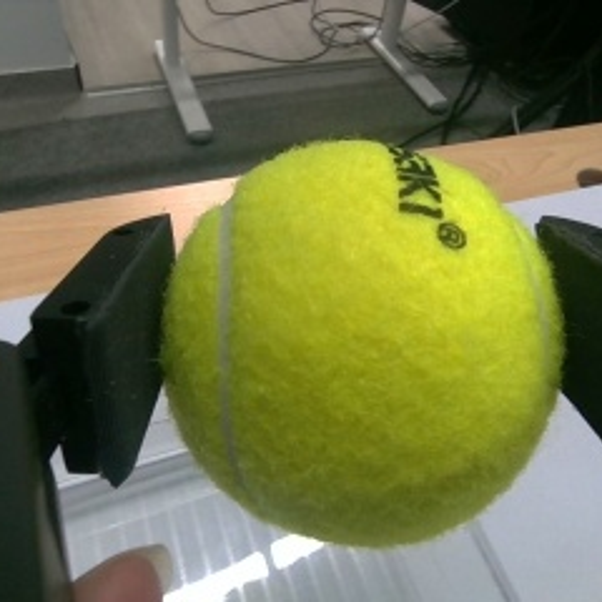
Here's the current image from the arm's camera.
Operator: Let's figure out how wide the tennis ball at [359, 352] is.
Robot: around 6.6 centimetres
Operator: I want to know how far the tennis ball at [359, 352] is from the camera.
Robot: around 7.5 centimetres
